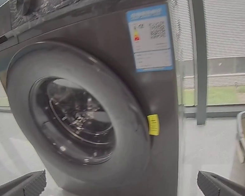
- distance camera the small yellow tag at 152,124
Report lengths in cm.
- 34.4 cm
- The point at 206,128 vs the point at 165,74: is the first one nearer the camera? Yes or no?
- no
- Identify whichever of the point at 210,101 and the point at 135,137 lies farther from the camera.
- the point at 210,101
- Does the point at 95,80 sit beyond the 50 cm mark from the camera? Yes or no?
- no
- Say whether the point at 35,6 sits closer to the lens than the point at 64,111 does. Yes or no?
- yes
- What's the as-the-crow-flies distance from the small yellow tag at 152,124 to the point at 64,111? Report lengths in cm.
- 30.3 cm
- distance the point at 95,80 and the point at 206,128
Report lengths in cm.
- 89.5 cm
